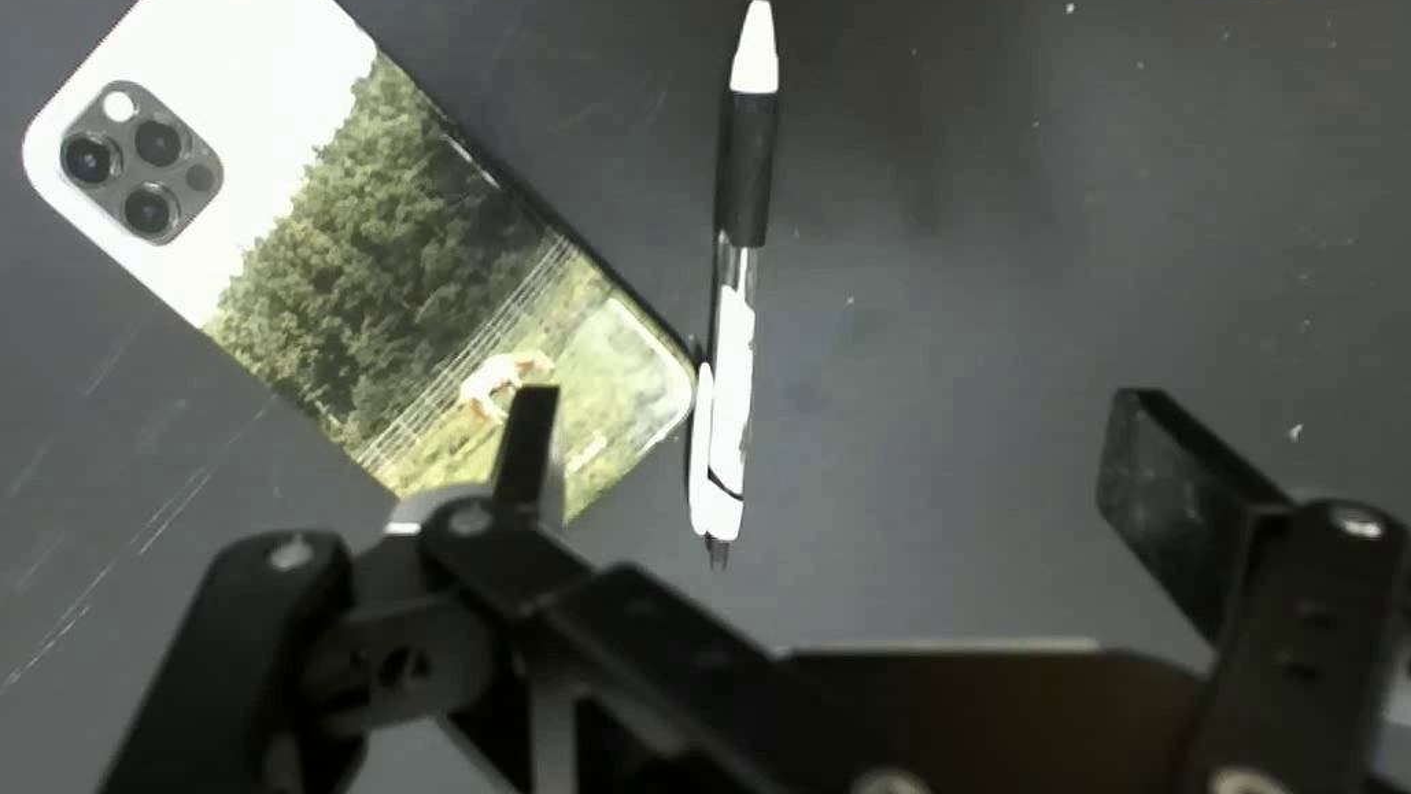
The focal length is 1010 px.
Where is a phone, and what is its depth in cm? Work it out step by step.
Position in the image: (372, 220)
Edges: (112, 30), (617, 483)
Span in the image = √((617 - 112)² + (483 - 30)²) = 678 px
Physical span ≈ 15.1 cm
Depth = focal length × physical span / span in the image = 1010 × 15.1 / 678 = 22.5 cm
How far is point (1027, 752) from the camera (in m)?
0.083
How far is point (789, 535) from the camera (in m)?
0.265
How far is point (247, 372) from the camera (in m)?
0.242
